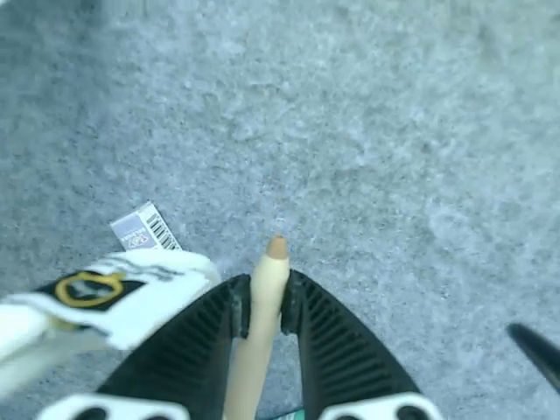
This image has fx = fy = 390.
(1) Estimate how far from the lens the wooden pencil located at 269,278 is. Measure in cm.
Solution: About 13.0 cm.
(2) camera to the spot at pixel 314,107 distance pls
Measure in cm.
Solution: About 16.7 cm.
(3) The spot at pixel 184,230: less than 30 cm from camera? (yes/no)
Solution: Yes.
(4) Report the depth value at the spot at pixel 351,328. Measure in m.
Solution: About 0.103 m.
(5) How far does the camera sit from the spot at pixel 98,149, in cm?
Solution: About 17.7 cm.
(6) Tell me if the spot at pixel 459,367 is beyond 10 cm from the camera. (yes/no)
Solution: Yes.
